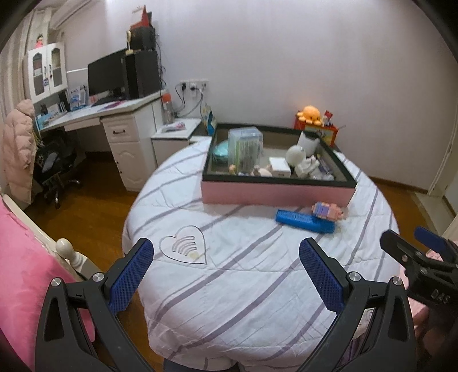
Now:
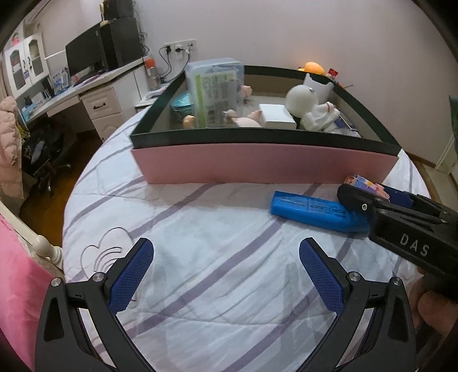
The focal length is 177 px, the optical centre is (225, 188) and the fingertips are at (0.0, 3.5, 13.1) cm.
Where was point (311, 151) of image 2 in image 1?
[299, 188]
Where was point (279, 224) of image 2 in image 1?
[280, 226]
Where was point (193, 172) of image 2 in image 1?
[233, 198]
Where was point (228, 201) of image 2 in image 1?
[254, 214]
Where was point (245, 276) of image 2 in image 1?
[265, 248]
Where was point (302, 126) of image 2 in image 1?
[295, 173]
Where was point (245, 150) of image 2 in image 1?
[264, 188]
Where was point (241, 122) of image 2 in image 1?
[261, 172]
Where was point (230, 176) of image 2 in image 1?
[254, 201]
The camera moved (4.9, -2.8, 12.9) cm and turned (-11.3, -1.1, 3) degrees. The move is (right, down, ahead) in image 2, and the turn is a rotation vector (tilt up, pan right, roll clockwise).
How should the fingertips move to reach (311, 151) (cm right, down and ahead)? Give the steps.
Match in image 1: (299, 188)
Lens distortion: too large to triangulate
Depth ≈ 13.2 cm
Right of the camera ≈ 7.1 cm
Down from the camera ≈ -3.0 cm
Offset = (right, down, depth) - fingertips = (7.1, -3.0, 13.2) - (0.0, 3.5, 13.1) = (7.1, -6.5, 0.1) cm
Between the fingers? no
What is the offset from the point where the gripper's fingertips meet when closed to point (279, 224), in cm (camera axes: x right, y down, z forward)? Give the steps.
Match in image 1: (280, 226)
Lens distortion: small
Corrected for the turn = (280, 226) rotated by (11.3, 1.1, -3) degrees = (284, 188)
Shift in y = 188 - 224 = -36 px
Pixels from centre = 188 - 188 = 0 px
Depth = (focal length * move down - pixels from centre * move ahead) / shift = (177 * (-2.8) - 0 * 12.9) / (-36) = (-495.6 - 0) / (-36) = -495.6 / (-36) = 13.8 cm
Right of the camera ≈ 4.4 cm
Down from the camera ≈ 3.0 cm
Offset = (right, down, depth) - fingertips = (4.4, 3.0, 13.8) - (0.0, 3.5, 13.1) = (4.4, -0.5, 0.7) cm
Between the fingers? maybe
